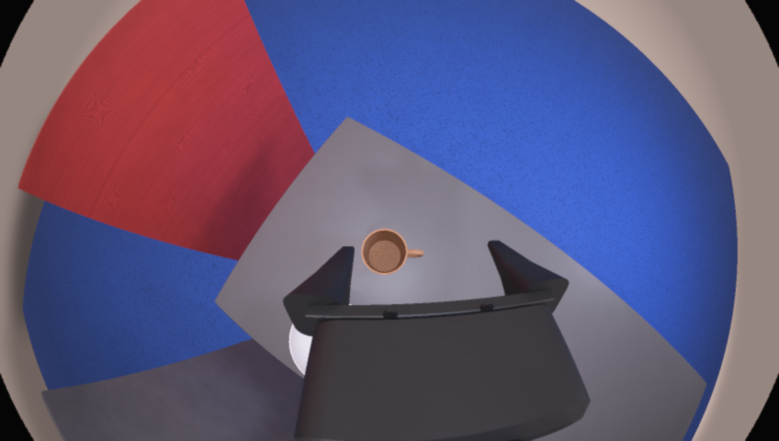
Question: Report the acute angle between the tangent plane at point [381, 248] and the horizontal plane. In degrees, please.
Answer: 0 degrees

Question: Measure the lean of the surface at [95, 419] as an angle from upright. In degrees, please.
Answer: 0 degrees

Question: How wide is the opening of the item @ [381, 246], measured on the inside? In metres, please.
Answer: 0.07 m

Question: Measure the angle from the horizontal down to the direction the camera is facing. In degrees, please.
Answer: 76 degrees

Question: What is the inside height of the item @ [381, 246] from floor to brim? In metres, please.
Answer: 0.07 m

